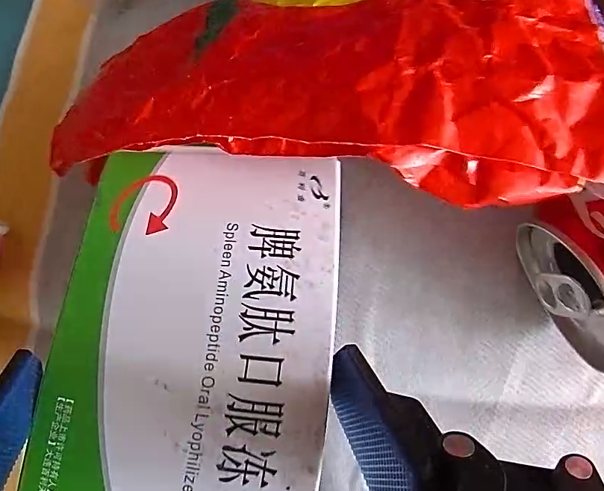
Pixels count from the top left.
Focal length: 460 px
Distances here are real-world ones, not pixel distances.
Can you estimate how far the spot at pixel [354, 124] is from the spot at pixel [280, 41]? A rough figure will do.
0.03 meters.
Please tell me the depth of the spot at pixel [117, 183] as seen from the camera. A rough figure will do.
0.13 meters.
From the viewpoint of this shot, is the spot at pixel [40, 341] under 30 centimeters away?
Yes.
